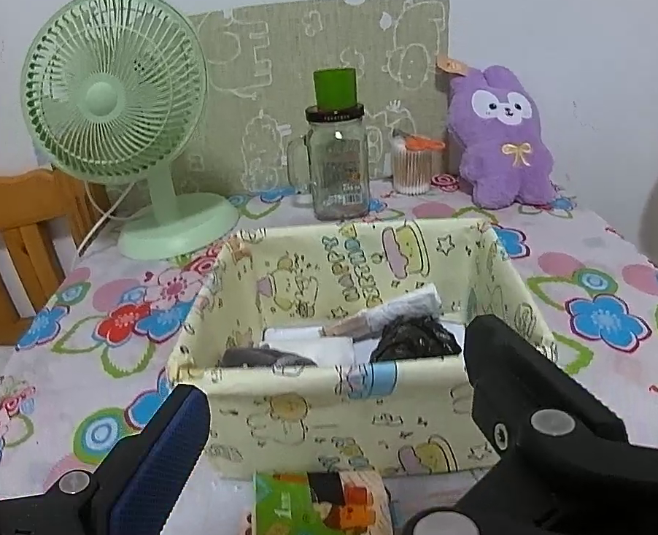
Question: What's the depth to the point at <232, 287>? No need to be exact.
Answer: 0.31 metres

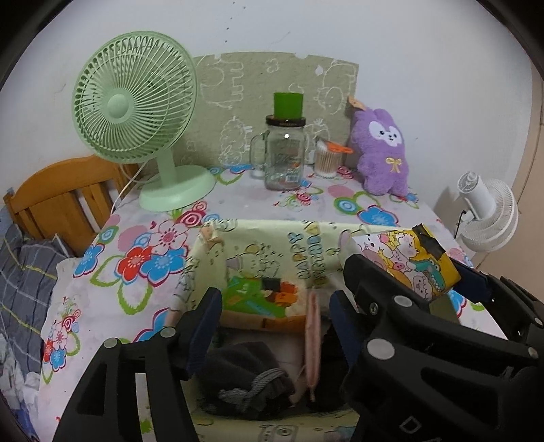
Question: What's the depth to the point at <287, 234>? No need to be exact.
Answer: 0.17 metres

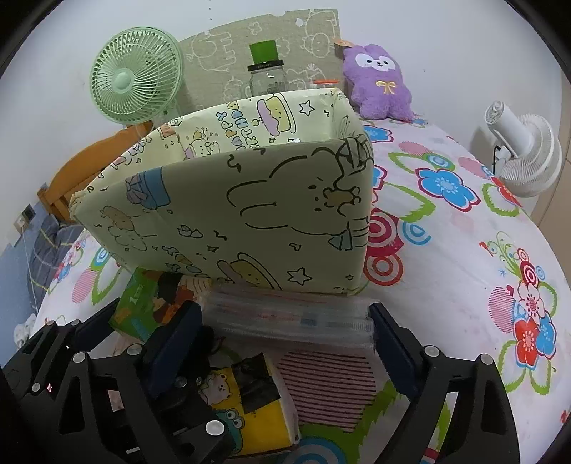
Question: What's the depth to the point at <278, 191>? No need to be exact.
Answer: 0.08 metres

